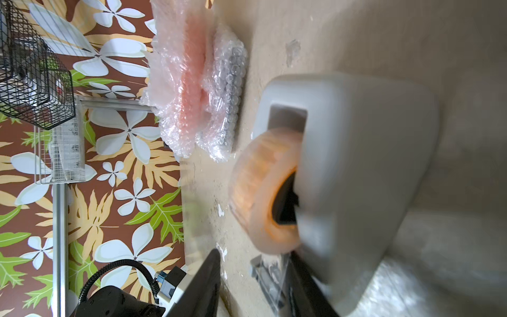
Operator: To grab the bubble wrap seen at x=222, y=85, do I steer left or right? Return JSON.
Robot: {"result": "left"}
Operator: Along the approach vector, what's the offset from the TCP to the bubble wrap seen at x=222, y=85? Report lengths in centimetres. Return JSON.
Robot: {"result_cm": 14.5}
